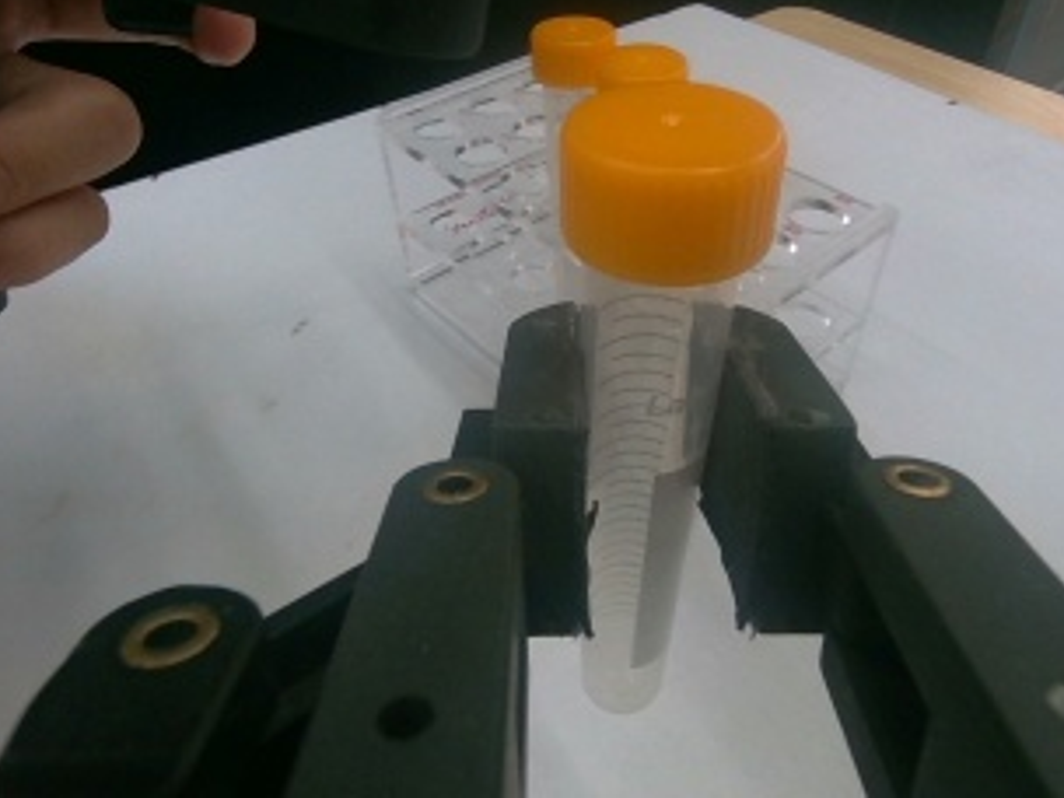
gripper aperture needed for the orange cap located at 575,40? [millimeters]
19 mm
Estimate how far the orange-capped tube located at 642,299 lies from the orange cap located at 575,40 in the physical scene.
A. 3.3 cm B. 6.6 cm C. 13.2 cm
C
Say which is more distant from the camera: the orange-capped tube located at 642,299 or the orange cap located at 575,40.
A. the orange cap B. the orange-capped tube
A
